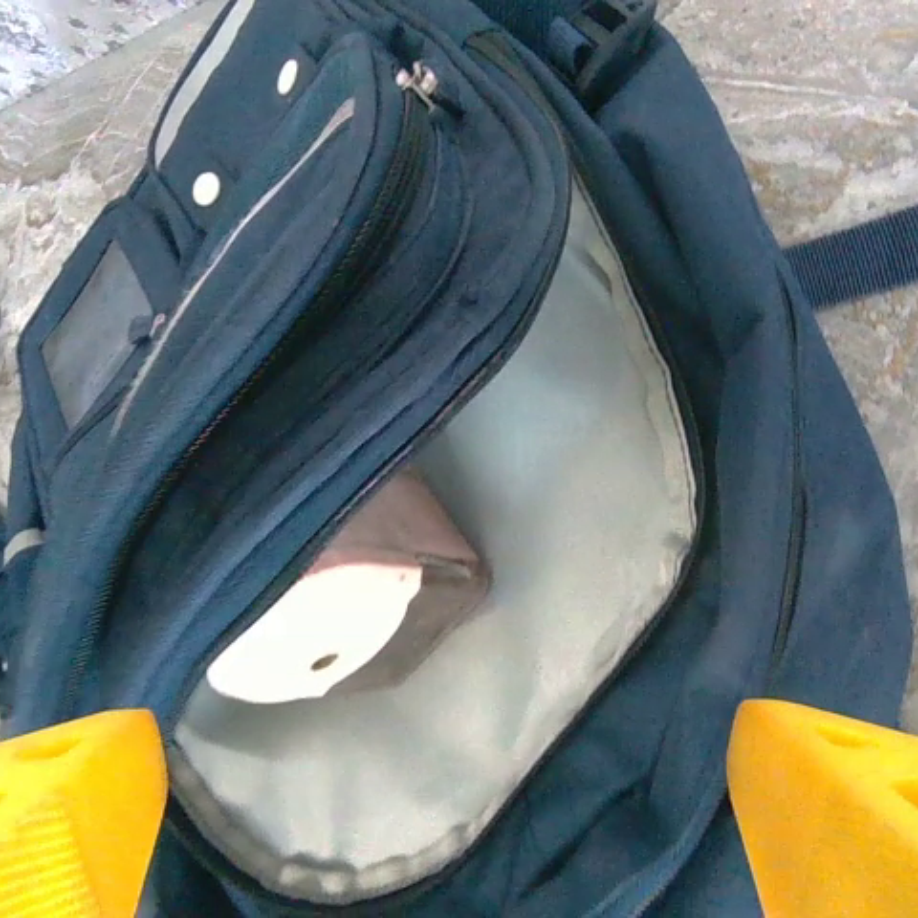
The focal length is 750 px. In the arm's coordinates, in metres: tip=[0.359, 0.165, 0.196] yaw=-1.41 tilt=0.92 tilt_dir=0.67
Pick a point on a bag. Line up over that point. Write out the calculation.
Bag: pixel (398, 249)
Where the gripper would land: (673, 721)
Offset right in the image ≈ -0.016 m
Offset up in the image ≈ 0.086 m
Image right, in the arm's axes = (cos(yaw), sin(yaw)) = (cos(-1.41), sin(-1.41)) = (0.160, -0.987)
Image up, in the arm's axes = (-sin(yaw), cos(yaw)) = (0.987, 0.160)
Move = offset right × image right + offset up × image up = -0.016 × (0.160, -0.987) + 0.086 × (0.987, 0.160) = (0.082, 0.030) m
Target = tip + move = (0.359, 0.165) + (0.082, 0.030) = (0.441, 0.195) m
Distance to move = √(0.082² + 0.030²) = 0.087 m
Lined up already (within 0.02 m)? 0.087 ≥ 0.02, so no
